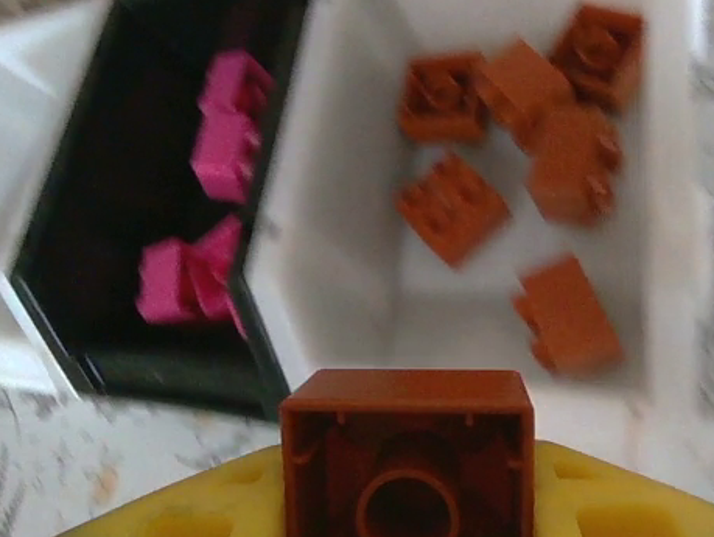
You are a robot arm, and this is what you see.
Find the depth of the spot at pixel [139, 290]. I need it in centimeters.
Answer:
Around 28.3cm.
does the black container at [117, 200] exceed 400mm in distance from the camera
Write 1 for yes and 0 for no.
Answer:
0
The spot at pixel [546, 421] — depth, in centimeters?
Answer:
Around 16.6cm.
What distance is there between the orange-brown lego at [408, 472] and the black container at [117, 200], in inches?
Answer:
Around 9.2in.
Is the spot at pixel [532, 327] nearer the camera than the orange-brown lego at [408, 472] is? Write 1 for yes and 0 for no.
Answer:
0
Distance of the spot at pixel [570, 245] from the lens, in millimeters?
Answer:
Around 219mm.
